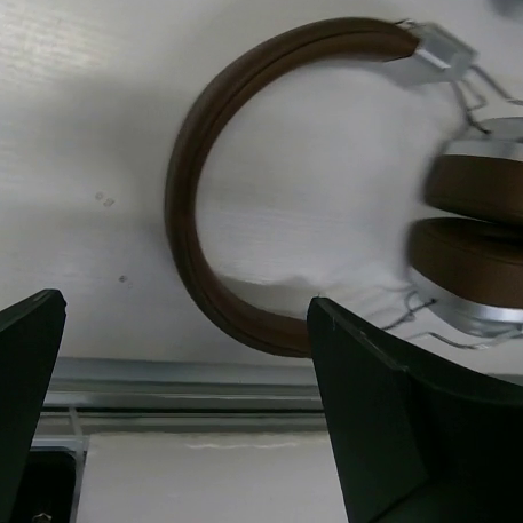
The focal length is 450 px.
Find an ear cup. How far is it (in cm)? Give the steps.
Position in the image: (507, 191)
Opposite edges: (494, 221), (508, 160)
Span in the image = √((508 - 494)² + (221 - 160)²) = 63 px
Real span ≈ 2.9 cm
Depth = focal length × real span / span in the image = 450 × 2.9 / 63 = 20.7 cm
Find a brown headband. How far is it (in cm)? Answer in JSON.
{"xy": [347, 37], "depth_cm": 17.8}
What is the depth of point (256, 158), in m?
0.218
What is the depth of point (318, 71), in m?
0.212
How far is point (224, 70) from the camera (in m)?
0.198
